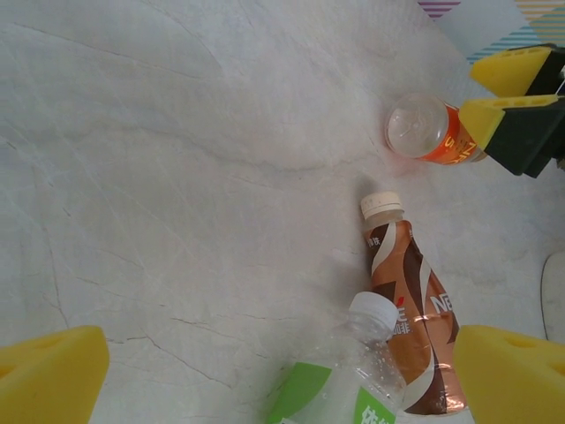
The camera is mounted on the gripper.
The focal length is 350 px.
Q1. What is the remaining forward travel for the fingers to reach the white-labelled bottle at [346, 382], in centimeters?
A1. About 6.0 centimeters

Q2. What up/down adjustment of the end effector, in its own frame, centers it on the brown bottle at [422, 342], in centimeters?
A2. 11.2 centimeters down

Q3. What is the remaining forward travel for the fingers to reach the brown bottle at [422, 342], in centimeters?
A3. About 10.7 centimeters

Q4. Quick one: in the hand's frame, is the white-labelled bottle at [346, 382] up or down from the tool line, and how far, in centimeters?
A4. 9.2 centimeters down

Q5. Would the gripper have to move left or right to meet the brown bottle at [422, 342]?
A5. Right

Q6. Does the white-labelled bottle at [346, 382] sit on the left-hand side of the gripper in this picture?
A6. Nope

